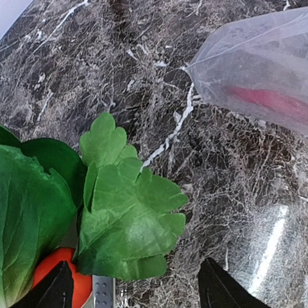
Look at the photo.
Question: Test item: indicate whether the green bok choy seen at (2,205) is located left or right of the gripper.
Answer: Easy: left.

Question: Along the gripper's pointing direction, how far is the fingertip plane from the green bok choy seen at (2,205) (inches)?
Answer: Something like 0.6 inches.

